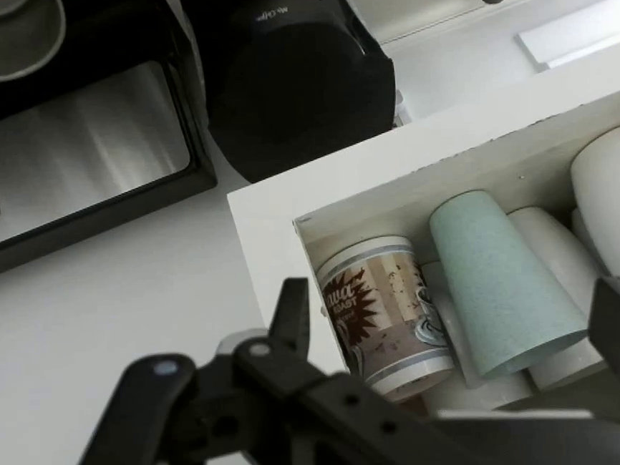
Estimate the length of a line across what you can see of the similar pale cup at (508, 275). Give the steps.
Actual size ≈ 7.0 cm
Edge pixels: (450, 295), (543, 263)
Apparent size = √((543 - 450)² + (295 - 263)²) = 98 px
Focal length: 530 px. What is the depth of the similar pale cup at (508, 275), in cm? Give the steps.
Depth = focal length × actual size / apparent size = 530 × 7.0 / 98 = 37.9 cm
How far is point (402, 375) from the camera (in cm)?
37.9
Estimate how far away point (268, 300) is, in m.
0.329
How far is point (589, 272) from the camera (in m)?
0.441
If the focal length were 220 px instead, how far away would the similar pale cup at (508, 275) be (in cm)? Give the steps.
Depth = focal length × actual size / apparent size = 220 × 7.0 / 98 = 15.7 cm
